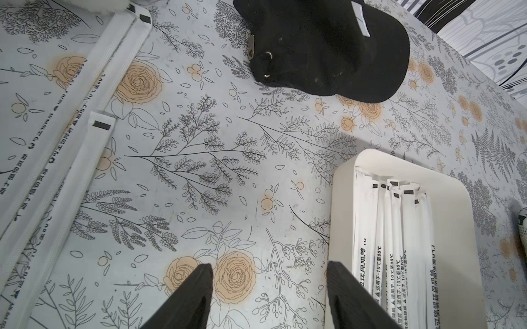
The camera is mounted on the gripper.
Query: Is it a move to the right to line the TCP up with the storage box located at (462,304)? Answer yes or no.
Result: yes
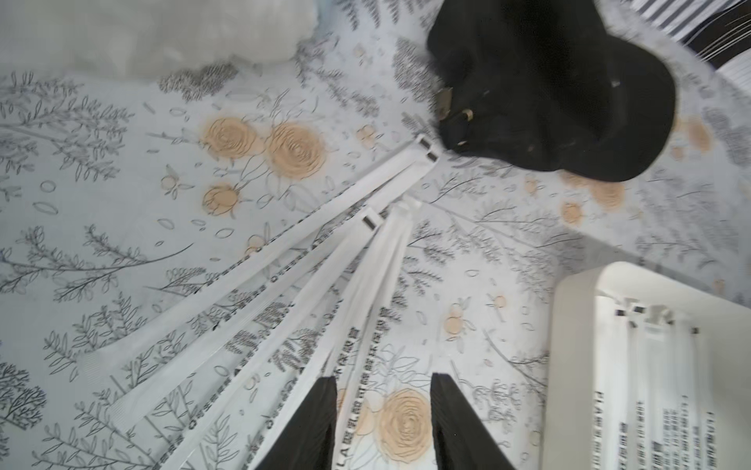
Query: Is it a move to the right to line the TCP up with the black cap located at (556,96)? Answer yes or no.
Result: yes
